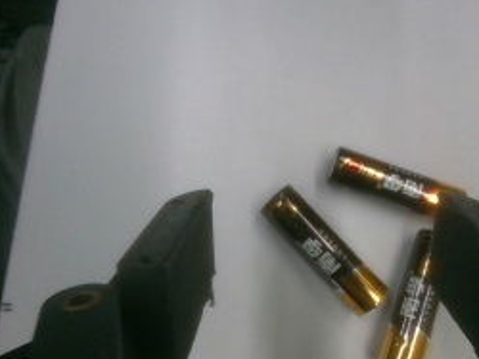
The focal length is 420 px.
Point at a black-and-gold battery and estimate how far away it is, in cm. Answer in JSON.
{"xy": [405, 342], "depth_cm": 13.2}
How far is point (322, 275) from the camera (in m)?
0.138
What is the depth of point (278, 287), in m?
0.142
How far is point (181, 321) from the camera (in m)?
0.073
